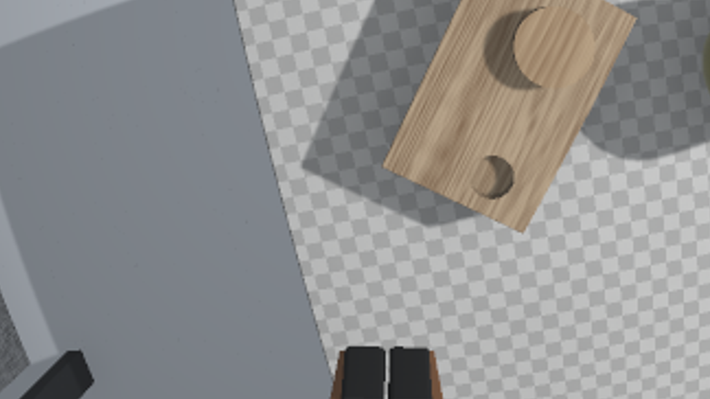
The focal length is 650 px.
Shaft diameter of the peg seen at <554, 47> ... 5 cm
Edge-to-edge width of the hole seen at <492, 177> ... 3 cm
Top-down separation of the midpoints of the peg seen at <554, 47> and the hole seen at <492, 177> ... 8 cm
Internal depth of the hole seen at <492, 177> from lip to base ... 1 cm
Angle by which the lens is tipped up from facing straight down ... 19 deg
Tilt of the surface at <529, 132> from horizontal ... 0 deg
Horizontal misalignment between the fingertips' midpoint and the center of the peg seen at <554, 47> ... 8 cm
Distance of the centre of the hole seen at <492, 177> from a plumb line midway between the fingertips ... 5 cm
